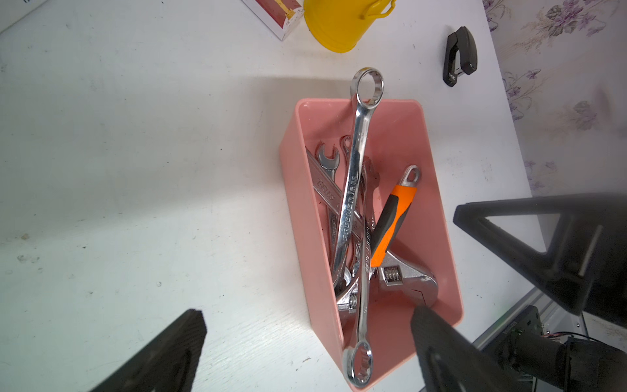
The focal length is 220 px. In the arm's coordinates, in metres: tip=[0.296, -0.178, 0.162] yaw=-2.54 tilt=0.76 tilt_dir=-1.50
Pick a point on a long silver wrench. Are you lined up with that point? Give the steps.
Long silver wrench: pixel (364, 108)
Where the gripper would land if lowered vertically: (248, 267)
Error right in the image ≈ 0.085 m
Error up in the image ≈ 0.141 m
Image right, in the arm's axes = (cos(yaw), sin(yaw)) = (cos(-2.54), sin(-2.54)) = (-0.824, -0.566)
Image up, in the arm's axes = (-sin(yaw), cos(yaw)) = (0.566, -0.824)
Move = error right × image right + error up × image up = 0.085 × (-0.824, -0.566) + 0.141 × (0.566, -0.824) = (0.010, -0.164) m
Target = tip + move = (0.296, -0.178) + (0.010, -0.164) = (0.306, -0.342) m
Length of the move = √(0.010² + (-0.164)²) = 0.164 m
Lined up (within 0.02 m)? 0.164 ≥ 0.02, so no
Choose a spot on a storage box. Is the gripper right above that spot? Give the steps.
Storage box: pixel (323, 119)
Where the gripper would land if lowered vertically: (248, 267)
Error right in the image ≈ 0.061 m
Error up in the image ≈ 0.144 m
Image right, in the arm's axes = (cos(yaw), sin(yaw)) = (cos(-2.54), sin(-2.54)) = (-0.824, -0.566)
Image up, in the arm's axes = (-sin(yaw), cos(yaw)) = (0.566, -0.824)
Move = error right × image right + error up × image up = 0.061 × (-0.824, -0.566) + 0.144 × (0.566, -0.824) = (0.031, -0.153) m
Target = tip + move = (0.296, -0.178) + (0.031, -0.153) = (0.327, -0.331) m
Length of the move = √(0.031² + (-0.153)²) = 0.156 m
Lined up (within 0.02 m)? 0.156 ≥ 0.02, so no
